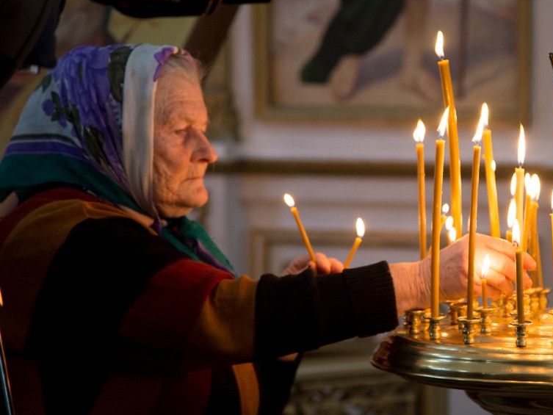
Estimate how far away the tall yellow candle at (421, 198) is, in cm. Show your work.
Edges: (418, 119), (421, 259)
Actual span ≈ 13.0 cm
Apparent span = sqrt((421 - 418)^2 + (259 - 119)^2) = 140 px
Focal length ≈ 2770 px
Distance = focal length * actual span / apparent span = 2770 * 13.0 / 140 = 257.2 cm
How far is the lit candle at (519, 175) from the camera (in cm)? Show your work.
Edges: (521, 123), (521, 240)
Actual span ≈ 10.9 cm
Apparent span = 240 - 123 = 117 px
Distance = focal length * actual span / apparent span = 2770 * 10.9 / 117 = 258.1 cm
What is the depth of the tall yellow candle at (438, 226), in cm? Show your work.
Edges: (443, 112), (432, 319)
Actual span ≈ 19.0 cm
Apparent span = sqrt((443 - 432)^2 + (319 - 112)^2) = 207 px
Distance = focal length * actual span / apparent span = 2770 * 19.0 / 207 = 254.3 cm
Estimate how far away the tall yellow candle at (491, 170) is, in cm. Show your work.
Edges: (483, 103), (496, 237)
Actual span ≈ 13.0 cm
Apparent span = sqrt((496 - 483)^2 + (237 - 103)^2) = 135 px
Distance = focal length * actual span / apparent span = 2770 * 13.0 / 135 = 266.7 cm
